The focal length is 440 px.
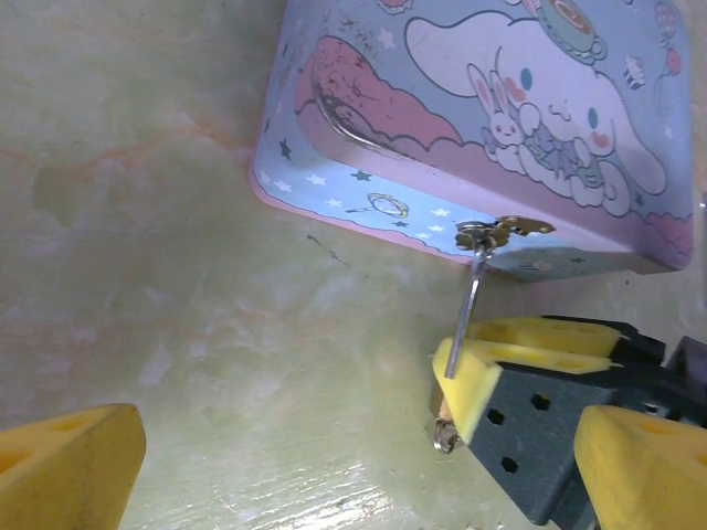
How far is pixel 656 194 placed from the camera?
0.565ft

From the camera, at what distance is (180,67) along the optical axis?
6.51 inches

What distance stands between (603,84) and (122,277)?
0.19 m

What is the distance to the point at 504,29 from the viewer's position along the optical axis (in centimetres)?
14.2

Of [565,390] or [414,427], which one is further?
[414,427]

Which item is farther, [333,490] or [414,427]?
[414,427]

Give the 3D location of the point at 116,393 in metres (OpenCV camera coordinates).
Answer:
(-0.078, 0.042, 0.141)

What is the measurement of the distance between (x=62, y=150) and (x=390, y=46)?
0.11m

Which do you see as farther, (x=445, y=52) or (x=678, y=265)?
(x=678, y=265)

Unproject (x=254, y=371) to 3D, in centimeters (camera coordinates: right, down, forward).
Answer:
(-3.7, 4.0, 16.3)

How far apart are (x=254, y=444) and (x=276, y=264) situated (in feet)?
0.22

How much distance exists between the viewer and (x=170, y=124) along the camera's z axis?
16.1cm

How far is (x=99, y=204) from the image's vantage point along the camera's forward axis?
0.480ft

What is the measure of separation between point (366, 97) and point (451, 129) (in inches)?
1.10

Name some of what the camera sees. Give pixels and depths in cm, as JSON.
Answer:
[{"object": "tin", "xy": [464, 122], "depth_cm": 12.7}]

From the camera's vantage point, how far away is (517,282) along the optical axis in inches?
9.20

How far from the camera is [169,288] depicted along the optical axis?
0.15 meters

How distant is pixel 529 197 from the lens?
0.449ft
